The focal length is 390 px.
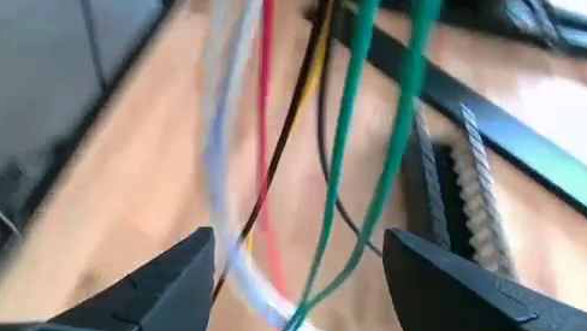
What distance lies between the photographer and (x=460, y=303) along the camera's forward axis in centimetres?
7.3

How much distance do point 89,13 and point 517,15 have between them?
1.659 feet

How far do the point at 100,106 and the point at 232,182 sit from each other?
0.459 feet

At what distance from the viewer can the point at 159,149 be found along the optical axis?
32.7cm

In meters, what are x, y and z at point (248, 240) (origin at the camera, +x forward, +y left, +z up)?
(0.293, 0.035, -0.057)

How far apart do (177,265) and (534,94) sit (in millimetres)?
479

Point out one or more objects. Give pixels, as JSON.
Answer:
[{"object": "cables", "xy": [407, 105]}]

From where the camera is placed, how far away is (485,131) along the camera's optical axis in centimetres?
39.5

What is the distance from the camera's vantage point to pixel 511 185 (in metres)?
0.371

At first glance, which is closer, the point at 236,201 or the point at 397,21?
the point at 236,201

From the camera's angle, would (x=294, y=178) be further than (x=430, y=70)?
No

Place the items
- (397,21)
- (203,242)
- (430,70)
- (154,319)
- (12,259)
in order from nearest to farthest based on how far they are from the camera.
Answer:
1. (154,319)
2. (203,242)
3. (12,259)
4. (430,70)
5. (397,21)

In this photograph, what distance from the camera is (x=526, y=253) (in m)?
0.332

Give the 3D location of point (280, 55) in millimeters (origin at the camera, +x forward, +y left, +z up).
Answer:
(419, 14, 116)

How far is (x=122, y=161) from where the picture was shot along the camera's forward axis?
0.314 m

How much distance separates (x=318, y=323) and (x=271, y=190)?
110mm

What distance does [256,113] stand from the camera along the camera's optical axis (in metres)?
0.367

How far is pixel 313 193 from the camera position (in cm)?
33.0
